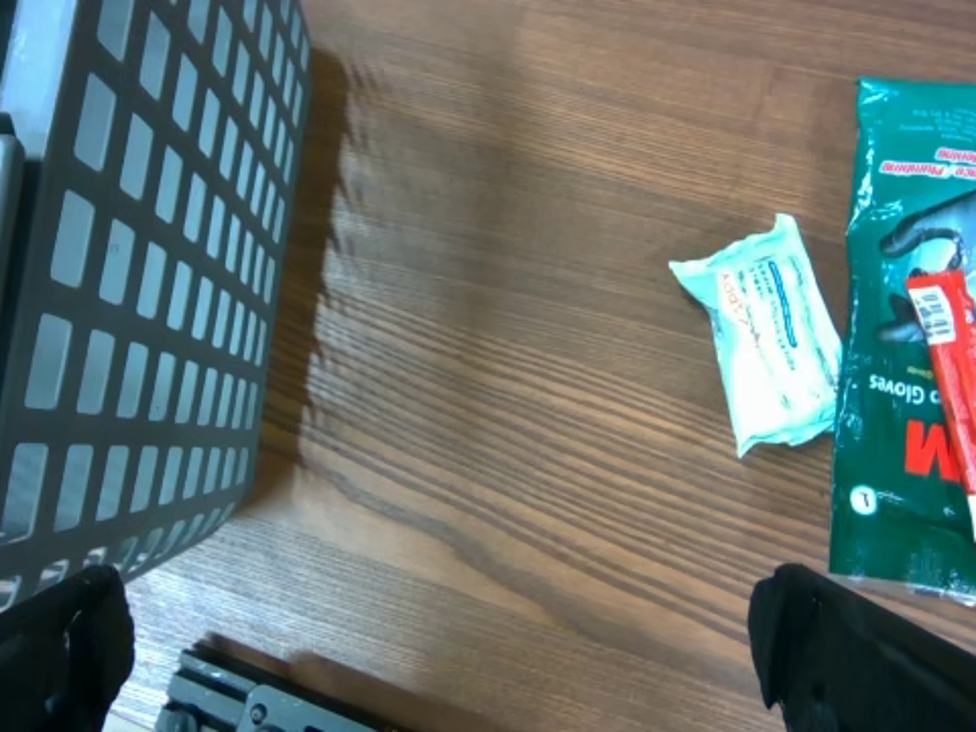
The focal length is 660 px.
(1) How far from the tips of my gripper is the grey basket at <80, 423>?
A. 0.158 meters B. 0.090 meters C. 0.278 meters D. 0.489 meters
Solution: A
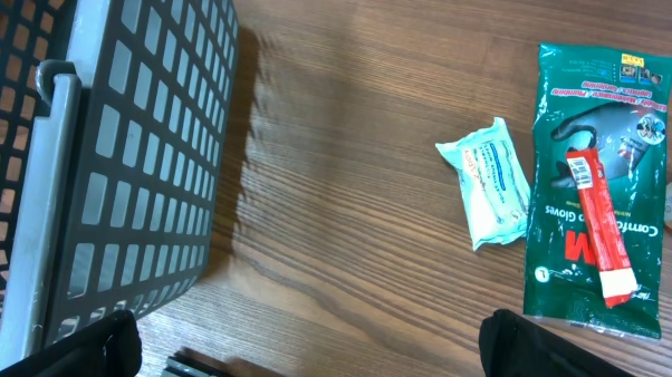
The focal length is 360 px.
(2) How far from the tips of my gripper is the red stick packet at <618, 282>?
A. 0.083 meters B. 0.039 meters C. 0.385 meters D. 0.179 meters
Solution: C
